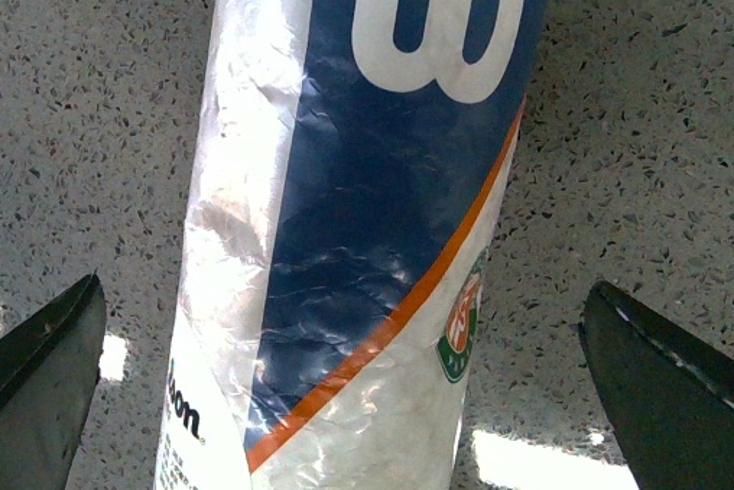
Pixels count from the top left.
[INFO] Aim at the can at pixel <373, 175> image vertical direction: Up.
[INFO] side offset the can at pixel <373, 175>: 0.7 cm right.
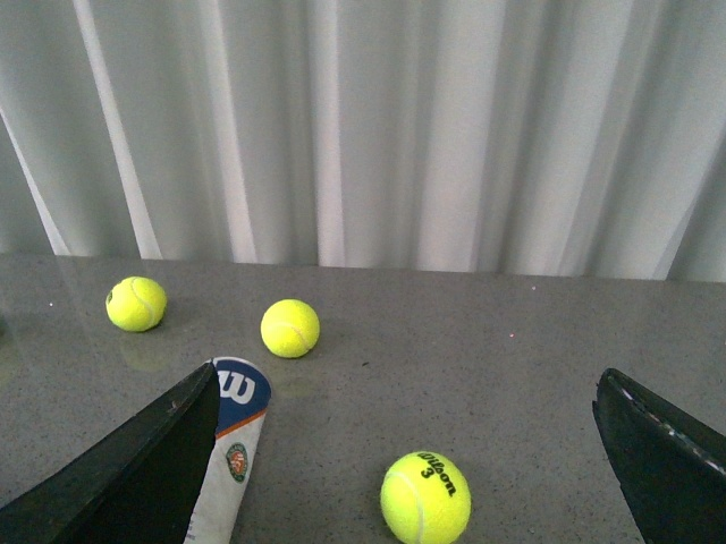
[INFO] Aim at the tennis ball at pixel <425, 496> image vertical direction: Down.
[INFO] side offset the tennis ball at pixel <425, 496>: 3.5 cm right.
